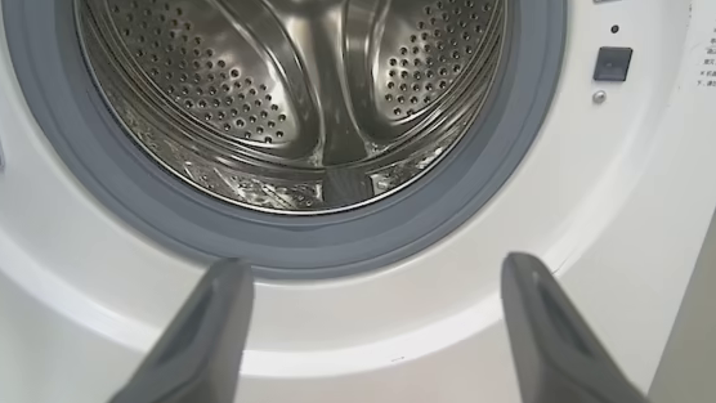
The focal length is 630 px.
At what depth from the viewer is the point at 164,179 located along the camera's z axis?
43.4 centimetres

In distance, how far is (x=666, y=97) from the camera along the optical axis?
37.4cm

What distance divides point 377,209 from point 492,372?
0.155m

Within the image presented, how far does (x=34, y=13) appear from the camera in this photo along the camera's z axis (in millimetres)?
368

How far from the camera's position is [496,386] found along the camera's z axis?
0.482 metres

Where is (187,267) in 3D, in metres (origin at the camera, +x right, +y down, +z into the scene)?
(-0.122, 0.048, 0.454)

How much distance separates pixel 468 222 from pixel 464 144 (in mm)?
55

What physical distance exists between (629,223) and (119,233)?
0.352 m

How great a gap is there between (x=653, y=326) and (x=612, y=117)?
6.52 inches

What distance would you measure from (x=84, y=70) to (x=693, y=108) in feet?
1.237

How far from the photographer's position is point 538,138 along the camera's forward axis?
0.404 metres

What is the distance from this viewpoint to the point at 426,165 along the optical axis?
448 millimetres

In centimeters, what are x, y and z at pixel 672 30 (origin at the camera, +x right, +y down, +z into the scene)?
(18.4, -10.0, 35.7)

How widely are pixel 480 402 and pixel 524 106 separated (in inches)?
9.41

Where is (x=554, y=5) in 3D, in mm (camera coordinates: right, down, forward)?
(116, -115, 365)

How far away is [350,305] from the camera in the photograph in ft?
1.547

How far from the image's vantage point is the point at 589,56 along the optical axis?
38.0cm

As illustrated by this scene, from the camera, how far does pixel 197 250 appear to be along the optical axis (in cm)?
44.7
